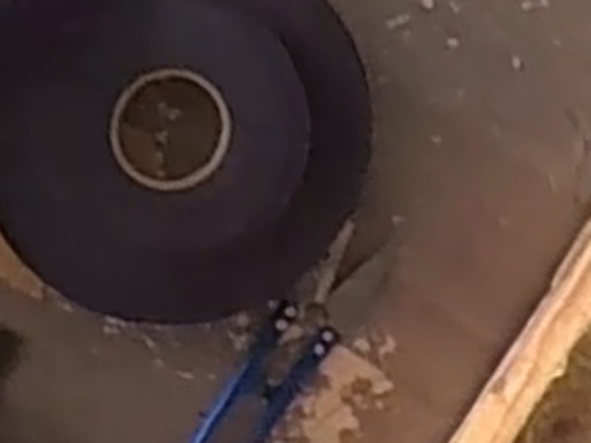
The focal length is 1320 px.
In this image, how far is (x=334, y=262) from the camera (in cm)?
49.2

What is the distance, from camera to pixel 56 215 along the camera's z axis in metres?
0.466

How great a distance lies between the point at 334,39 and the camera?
0.468 m

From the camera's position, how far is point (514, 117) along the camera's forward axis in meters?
0.496

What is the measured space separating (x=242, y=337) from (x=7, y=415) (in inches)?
3.67

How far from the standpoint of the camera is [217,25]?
1.519 ft

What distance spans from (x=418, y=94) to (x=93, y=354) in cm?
15.5

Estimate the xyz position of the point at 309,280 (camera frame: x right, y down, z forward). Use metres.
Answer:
(0.005, 0.022, 0.492)

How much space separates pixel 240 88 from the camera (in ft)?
1.533

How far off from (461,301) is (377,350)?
0.036 metres

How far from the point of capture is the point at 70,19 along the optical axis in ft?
1.496

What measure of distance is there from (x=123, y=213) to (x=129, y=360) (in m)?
0.059

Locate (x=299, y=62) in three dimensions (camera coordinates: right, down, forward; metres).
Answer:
(0.001, -0.056, 0.468)

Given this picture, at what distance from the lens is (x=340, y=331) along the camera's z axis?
0.497 m

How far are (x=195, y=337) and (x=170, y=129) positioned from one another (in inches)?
3.09

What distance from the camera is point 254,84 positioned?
46.7cm

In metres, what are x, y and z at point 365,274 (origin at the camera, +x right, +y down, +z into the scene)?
(0.026, 0.020, 0.495)
